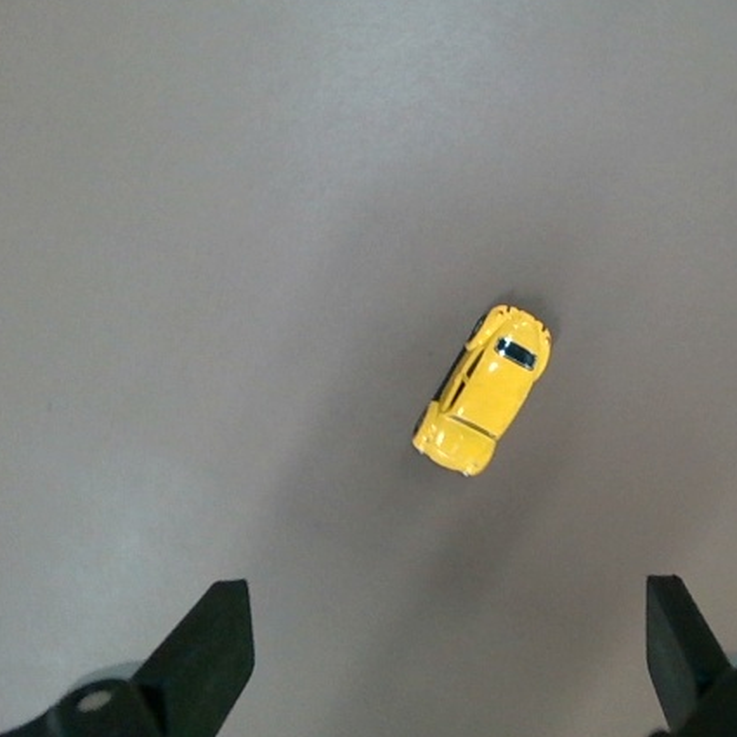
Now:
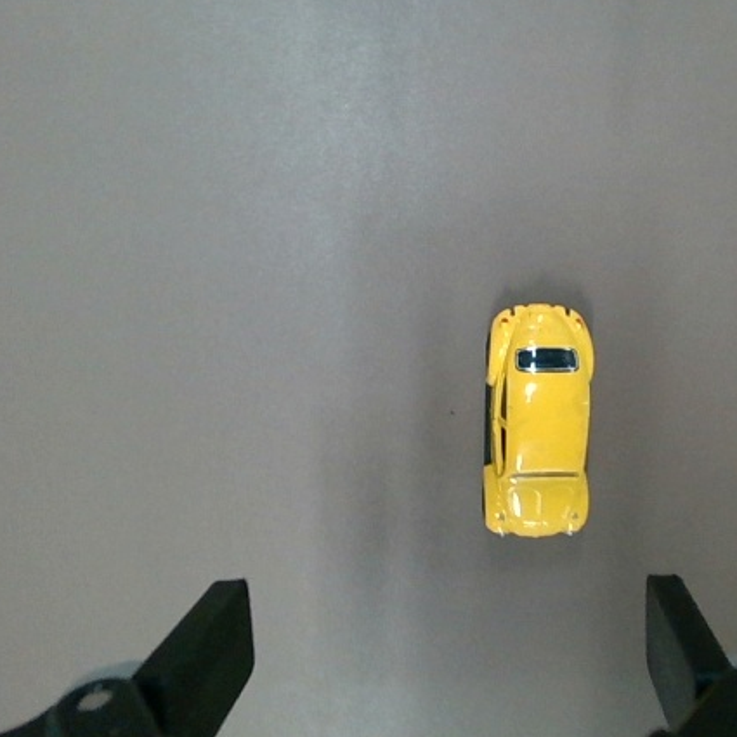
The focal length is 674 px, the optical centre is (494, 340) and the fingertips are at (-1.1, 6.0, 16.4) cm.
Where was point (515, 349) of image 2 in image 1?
[498, 335]
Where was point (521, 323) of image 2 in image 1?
[510, 320]
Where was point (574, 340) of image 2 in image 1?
[539, 349]
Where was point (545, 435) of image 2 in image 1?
[488, 402]
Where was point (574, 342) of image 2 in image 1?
[538, 351]
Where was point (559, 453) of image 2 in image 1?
[490, 417]
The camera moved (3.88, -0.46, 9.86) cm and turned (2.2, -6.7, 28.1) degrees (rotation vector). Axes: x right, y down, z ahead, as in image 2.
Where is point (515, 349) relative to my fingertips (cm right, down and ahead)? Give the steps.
Same point in image 1: (498, 335)
Lens distortion: small
With the camera's turn undone = (498, 335) rotated by (-2.2, 6.7, -28.1) degrees = (578, 340)
Shift in x = 578 − 515 = 63 px
Pixels from centre = 578 − 494 = 84 px
Depth = (focal length × move right − pixels from centre × move ahead) ÷ shift = (674 × 3.88 − 84 × 9.86) ÷ 63 = (2615.12 − 828.24) ÷ 63 = 1786.88 ÷ 63 = 28.4 cm
Right of the camera = (x − centre x) × depth ÷ focal length = (515 − 494) × 28.4 ÷ 674 = 0.9 cm
Down from the camera = (y − centre y) × depth ÷ focal length = (349 − 340) × 28.4 ÷ 674 = 0.4 cm
From the fingertips = (right, down, depth) − fingertips = (0.9, 0.4, 28.4) − (-1.1, 6.0, 16.4) = (2.0, -5.6, 12.0) cm
If I closed now, would that point be between the fingertips? no
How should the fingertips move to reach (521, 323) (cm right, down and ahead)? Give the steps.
Same point in image 1: (510, 320)
Lens distortion: small
With the camera's turn undone = (510, 320) rotated by (-2.2, 6.7, -28.1) degrees = (581, 321)
Shift in x = 581 − 521 = 60 px
Pixels from centre = 581 − 494 = 87 px
Depth = (focal length × move right − pixels from centre × move ahead) ÷ shift = (674 × 3.88 − 87 × 9.86) ÷ 60 = (2615.12 − 857.82) ÷ 60 = 1757.3 ÷ 60 = 29.3 cm
Right of the camera = (x − centre x) × depth ÷ focal length = (521 − 494) × 29.3 ÷ 674 = 1.2 cm
Down from the camera = (y − centre y) × depth ÷ focal length = (323 − 340) × 29.3 ÷ 674 = -0.7 cm
From the fingertips = (right, down, depth) − fingertips = (1.2, -0.7, 29.3) − (-1.1, 6.0, 16.4) = (2.3, -6.7, 12.9) cm
If I closed now, would that point be between the fingertips? no
